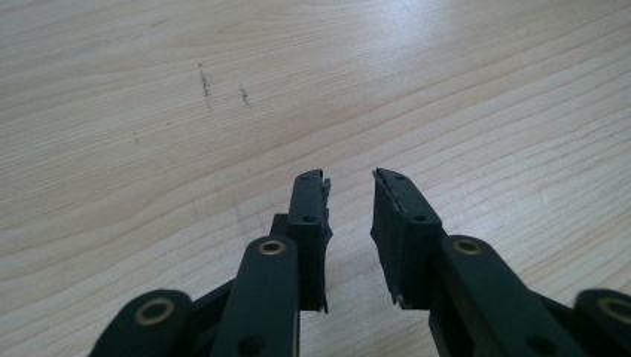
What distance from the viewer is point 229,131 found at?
0.17 m

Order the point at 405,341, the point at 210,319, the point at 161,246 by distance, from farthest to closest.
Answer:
the point at 161,246
the point at 405,341
the point at 210,319

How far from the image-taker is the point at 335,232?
14.3 centimetres

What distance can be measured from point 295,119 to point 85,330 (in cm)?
13.3

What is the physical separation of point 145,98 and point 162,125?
0.03 meters

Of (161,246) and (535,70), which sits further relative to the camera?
(535,70)

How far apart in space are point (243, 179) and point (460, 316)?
4.71 inches

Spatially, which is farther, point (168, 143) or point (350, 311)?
point (168, 143)

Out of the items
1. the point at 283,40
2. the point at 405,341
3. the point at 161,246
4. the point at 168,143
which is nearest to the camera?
the point at 405,341

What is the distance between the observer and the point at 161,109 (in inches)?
7.30

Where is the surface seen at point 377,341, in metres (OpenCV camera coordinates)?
(0.023, 0.061, 0.121)

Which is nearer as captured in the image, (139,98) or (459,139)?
(459,139)

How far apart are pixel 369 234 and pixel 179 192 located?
0.09 metres

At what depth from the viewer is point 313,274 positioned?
0.08 meters

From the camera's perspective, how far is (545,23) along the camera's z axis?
198 millimetres

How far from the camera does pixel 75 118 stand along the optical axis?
18.7 cm

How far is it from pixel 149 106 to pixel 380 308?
165mm

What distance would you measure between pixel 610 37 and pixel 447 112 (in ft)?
0.38

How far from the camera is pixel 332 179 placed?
0.511 feet

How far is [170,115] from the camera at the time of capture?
0.18 meters

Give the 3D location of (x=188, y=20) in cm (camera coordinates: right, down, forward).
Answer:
(-8.9, -11.1, 22.3)

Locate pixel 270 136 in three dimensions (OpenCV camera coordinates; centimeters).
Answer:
(-2.4, -2.3, 17.1)

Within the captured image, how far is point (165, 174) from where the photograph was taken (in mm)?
164
